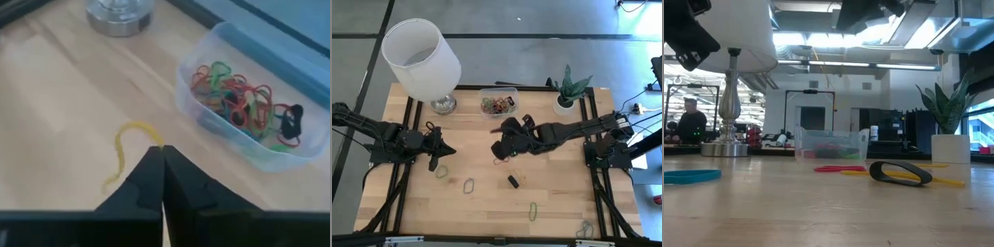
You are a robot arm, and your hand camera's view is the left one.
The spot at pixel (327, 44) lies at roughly 549 mm from the camera.
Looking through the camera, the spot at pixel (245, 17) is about 537 mm away.
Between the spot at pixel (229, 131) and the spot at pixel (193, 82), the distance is 114 mm.
